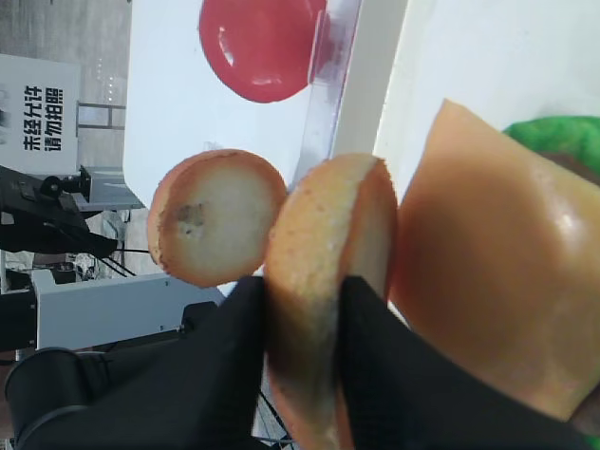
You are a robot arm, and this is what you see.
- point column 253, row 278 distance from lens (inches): 5
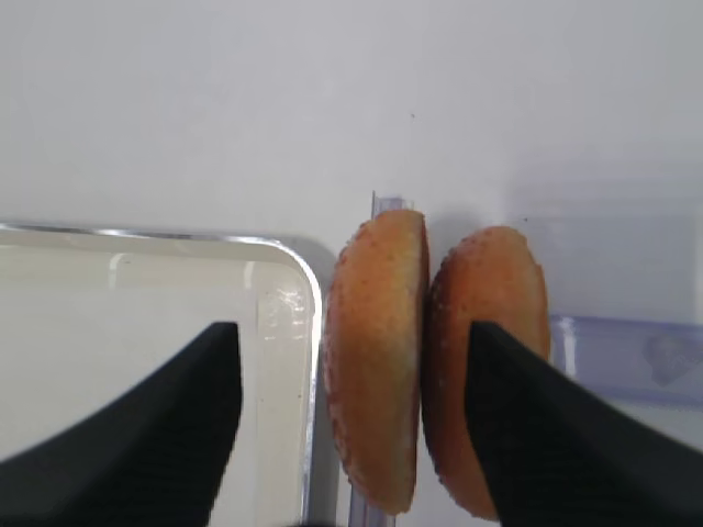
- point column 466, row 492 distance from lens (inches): 6
